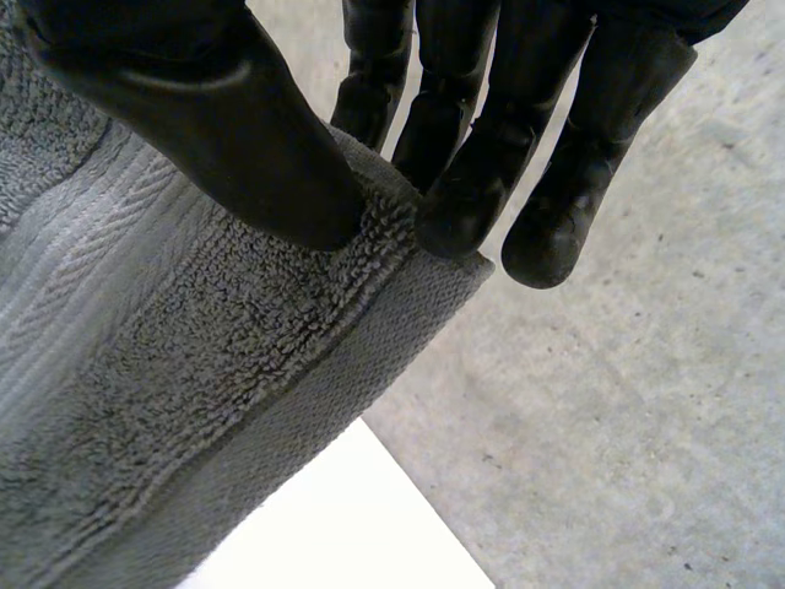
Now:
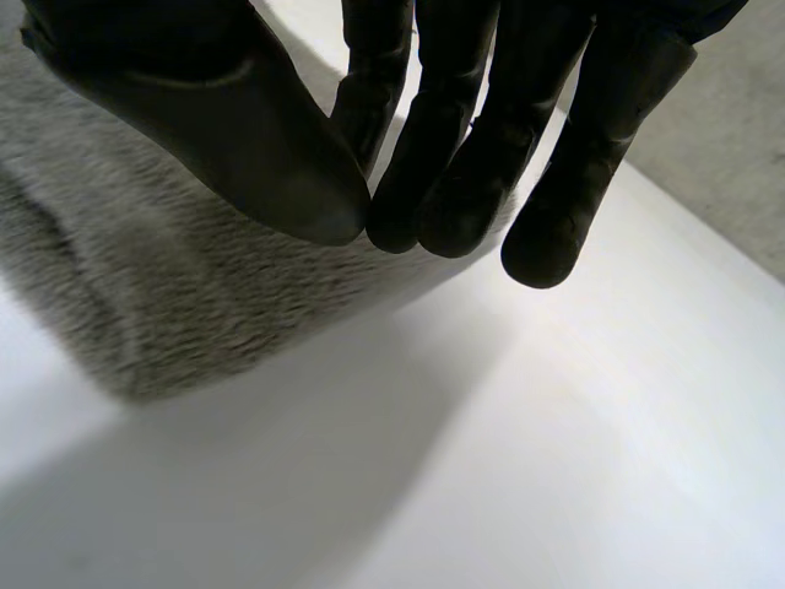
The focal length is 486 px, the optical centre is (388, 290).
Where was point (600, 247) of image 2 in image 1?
[321, 550]
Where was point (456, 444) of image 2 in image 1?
out of view
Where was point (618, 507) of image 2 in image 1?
out of view
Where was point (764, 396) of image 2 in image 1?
out of view
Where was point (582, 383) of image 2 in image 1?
out of view
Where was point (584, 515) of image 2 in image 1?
out of view
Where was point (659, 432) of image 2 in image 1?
out of view
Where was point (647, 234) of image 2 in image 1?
[406, 502]
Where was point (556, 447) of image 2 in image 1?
out of view
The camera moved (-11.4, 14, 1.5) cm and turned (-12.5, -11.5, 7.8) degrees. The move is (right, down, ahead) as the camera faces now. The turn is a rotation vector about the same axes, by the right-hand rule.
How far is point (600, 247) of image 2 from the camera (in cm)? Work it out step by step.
Match in image 1: (321, 550)
Lens distortion: small
Corrected for the turn = (321, 550) rotated by (12.5, 11.5, -7.8) degrees = (447, 426)
Parallax in y = 426 - 247 = 179 px
Pixels from centre = 426 - 290 = 136 px
Depth = (focal length * move down - pixels from centre * move ahead) / parallax = (486 * 14 - 136 * 1.5) / 179 = (6804 - 204) / 179 = 6600 / 179 = 36.9 cm
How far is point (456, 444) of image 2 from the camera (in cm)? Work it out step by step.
Match in image 1: out of view, so can't triangulate
Depth by eye: about 17.3 cm
